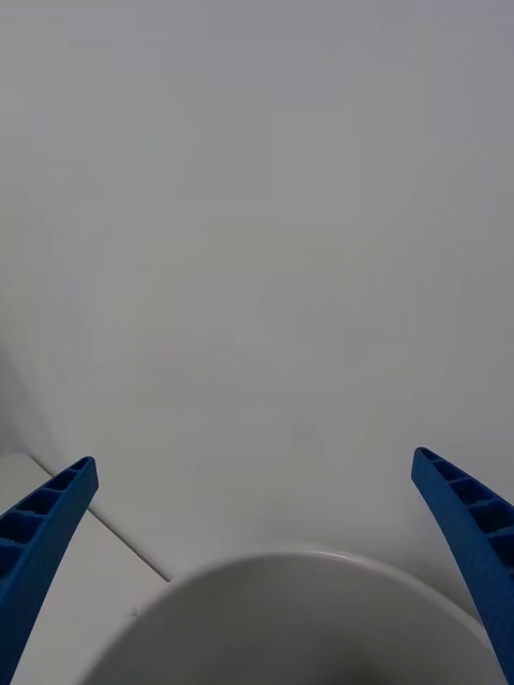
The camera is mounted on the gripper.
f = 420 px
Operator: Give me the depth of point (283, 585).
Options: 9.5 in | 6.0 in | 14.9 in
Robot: 9.5 in
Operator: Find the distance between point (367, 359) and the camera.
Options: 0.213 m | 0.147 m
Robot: 0.213 m
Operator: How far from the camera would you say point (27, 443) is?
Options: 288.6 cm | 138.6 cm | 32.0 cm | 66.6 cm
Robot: 66.6 cm
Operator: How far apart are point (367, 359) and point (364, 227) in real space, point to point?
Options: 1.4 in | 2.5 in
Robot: 2.5 in
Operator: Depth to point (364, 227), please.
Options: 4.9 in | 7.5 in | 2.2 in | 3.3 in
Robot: 7.5 in
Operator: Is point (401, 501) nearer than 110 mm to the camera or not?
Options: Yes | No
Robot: No
